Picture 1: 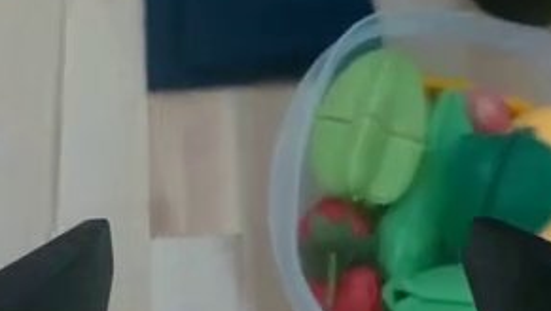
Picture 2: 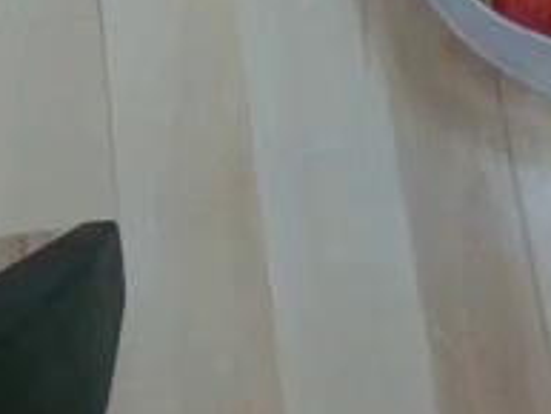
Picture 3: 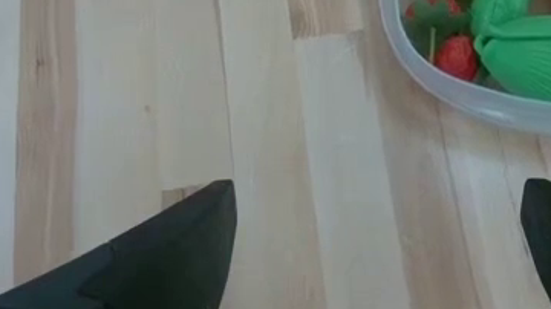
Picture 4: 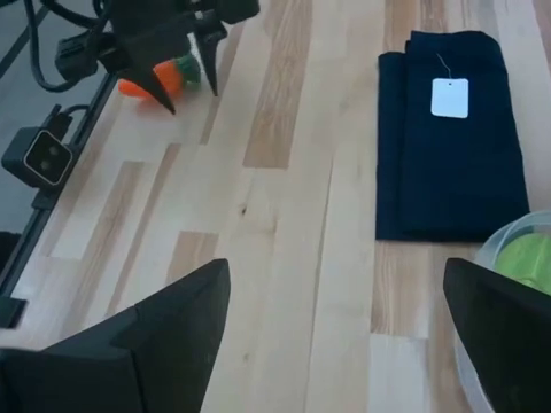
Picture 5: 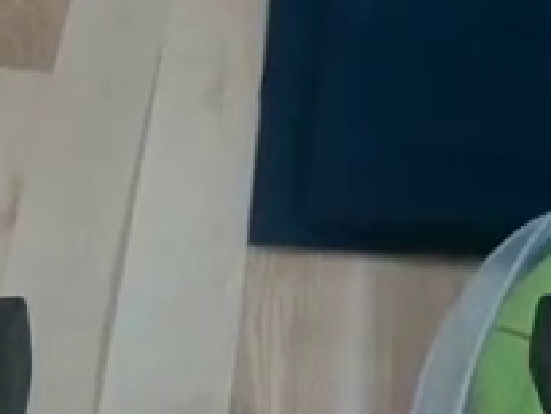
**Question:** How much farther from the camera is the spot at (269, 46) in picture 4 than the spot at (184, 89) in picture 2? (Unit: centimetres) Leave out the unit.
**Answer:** 16.2

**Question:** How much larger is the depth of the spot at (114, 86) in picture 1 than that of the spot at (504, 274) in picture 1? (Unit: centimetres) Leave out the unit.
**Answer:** 22.1

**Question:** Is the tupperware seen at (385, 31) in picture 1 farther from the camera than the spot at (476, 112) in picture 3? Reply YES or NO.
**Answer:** YES

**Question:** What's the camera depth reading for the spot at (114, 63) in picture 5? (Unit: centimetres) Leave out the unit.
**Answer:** 35.9

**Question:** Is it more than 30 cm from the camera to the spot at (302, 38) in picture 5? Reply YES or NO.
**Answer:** YES

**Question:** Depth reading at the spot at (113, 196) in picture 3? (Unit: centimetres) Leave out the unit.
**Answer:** 30.9

